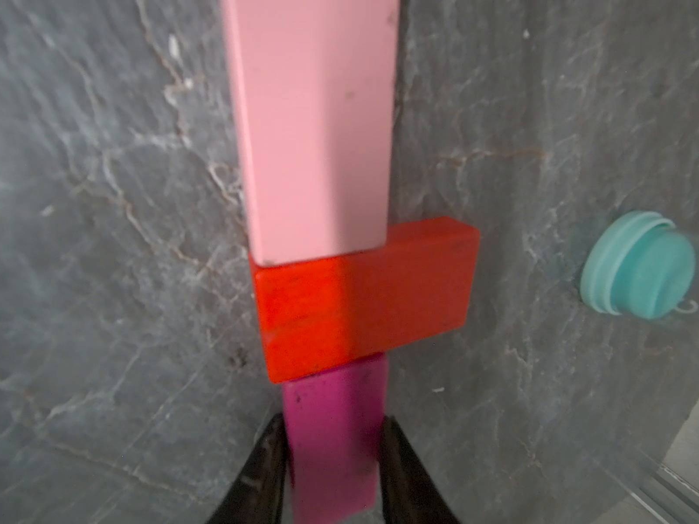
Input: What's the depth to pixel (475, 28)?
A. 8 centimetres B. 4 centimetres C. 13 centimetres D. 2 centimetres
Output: A. 8 centimetres
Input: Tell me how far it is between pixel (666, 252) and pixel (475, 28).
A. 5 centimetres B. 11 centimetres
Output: B. 11 centimetres
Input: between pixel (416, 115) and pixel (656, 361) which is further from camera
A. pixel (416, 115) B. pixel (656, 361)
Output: B. pixel (656, 361)
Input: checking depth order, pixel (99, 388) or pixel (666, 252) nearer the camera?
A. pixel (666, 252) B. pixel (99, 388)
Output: B. pixel (99, 388)
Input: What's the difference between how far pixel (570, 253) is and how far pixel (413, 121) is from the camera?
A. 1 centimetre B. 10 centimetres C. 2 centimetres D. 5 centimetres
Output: D. 5 centimetres
